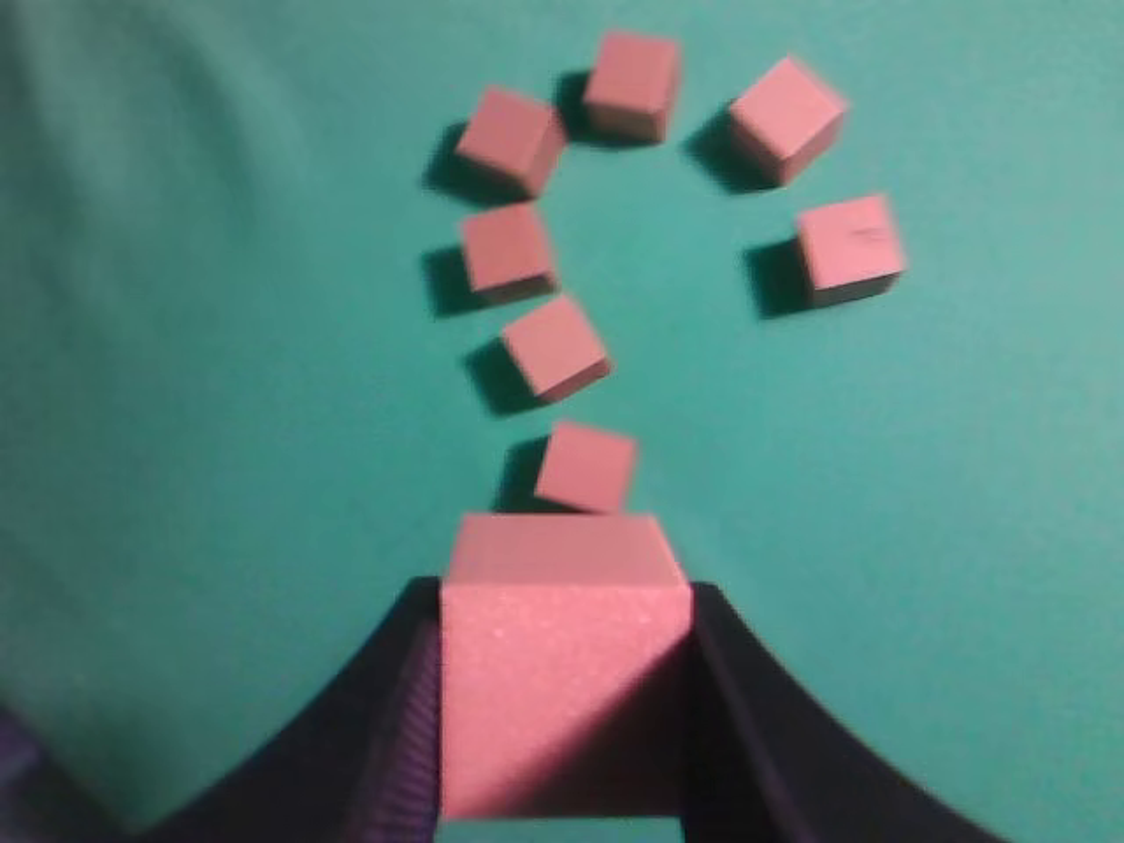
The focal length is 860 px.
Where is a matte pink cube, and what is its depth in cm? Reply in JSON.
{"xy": [564, 606], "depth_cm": 10.3}
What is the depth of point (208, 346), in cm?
37.7
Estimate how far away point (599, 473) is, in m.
0.312
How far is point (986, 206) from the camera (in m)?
0.336
